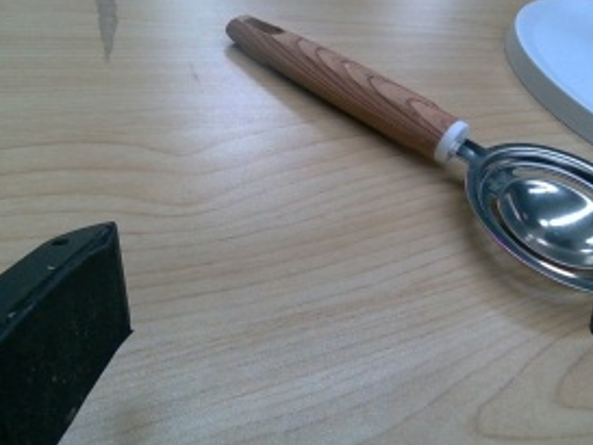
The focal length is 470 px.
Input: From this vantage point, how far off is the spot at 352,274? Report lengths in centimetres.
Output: 15 cm
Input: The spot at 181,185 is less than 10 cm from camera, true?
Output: no
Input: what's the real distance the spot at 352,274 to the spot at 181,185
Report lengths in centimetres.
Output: 6 cm
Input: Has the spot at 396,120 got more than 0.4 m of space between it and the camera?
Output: no
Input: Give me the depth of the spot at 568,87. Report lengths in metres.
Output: 0.23 m
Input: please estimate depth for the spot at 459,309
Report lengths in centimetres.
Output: 14 cm
